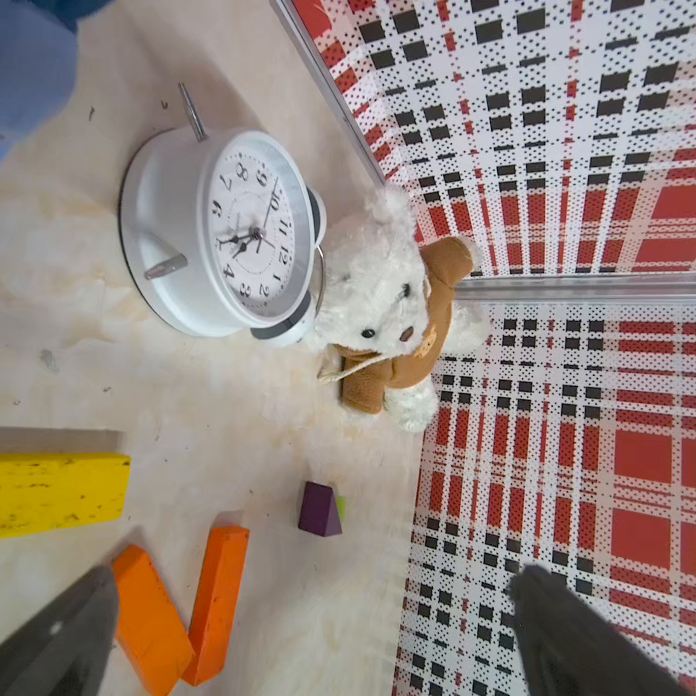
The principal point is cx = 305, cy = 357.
How far and in which direction is the orange bar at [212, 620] from the gripper's fingertips? Give it as x, y, z in centimetres using camera axes x right, y down, z forward.
(-6.7, 11.4, 17.8)
Could you work out the 3D offset from the gripper's fingertips to the clock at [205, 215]? Three numbers please, in centimetres, along the camera axes: x right, y down, z forward.
(-5.0, -11.3, 9.5)
